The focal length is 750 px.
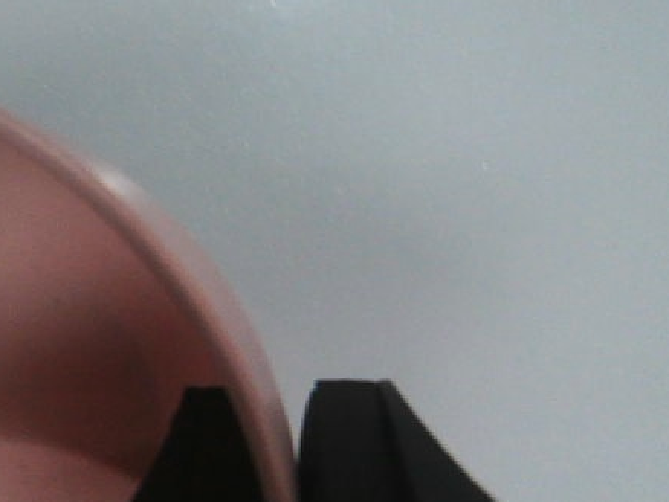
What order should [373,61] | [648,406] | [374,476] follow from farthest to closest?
1. [373,61]
2. [648,406]
3. [374,476]

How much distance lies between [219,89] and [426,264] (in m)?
0.10

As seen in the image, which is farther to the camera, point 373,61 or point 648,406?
point 373,61

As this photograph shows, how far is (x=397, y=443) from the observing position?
98 millimetres

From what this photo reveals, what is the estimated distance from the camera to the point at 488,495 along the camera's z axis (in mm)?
86

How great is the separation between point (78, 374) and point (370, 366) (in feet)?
0.47

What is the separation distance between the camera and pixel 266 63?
0.29m

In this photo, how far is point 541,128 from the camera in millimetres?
291

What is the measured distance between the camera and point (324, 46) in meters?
0.30

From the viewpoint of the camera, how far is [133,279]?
0.14 metres

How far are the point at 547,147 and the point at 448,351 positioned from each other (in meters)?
0.09

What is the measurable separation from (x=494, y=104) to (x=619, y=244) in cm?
6.9

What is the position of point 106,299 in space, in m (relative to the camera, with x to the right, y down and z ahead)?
(-0.043, 0.009, 0.139)

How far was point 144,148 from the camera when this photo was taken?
0.29 metres

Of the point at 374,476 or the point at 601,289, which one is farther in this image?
the point at 601,289

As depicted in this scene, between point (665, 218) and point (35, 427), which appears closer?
point (35, 427)

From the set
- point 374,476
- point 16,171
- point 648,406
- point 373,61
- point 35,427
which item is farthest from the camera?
point 373,61

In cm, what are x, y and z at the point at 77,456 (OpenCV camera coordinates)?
(-5.0, 4.0, 14.4)

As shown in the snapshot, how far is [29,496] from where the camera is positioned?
143 millimetres

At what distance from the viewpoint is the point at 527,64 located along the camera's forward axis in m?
0.30

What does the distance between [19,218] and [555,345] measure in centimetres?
20.3

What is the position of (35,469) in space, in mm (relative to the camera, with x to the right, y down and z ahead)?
(-58, 43, 144)

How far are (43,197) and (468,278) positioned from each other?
0.18 metres
